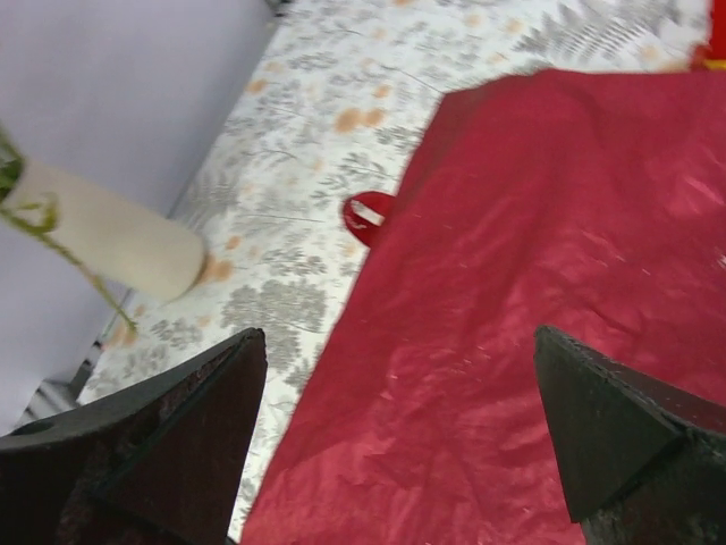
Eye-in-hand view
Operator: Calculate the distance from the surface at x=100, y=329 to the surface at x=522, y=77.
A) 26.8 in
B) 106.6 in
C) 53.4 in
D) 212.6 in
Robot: A
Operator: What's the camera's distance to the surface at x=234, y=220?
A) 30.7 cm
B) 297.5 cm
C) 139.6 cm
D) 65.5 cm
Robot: D
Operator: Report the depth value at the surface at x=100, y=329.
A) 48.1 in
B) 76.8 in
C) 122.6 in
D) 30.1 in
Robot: D
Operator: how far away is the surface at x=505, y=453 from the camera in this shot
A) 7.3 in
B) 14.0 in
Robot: B
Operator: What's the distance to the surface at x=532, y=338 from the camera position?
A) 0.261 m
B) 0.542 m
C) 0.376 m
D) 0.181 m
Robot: C
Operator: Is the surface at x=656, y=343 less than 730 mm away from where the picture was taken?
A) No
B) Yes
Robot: B
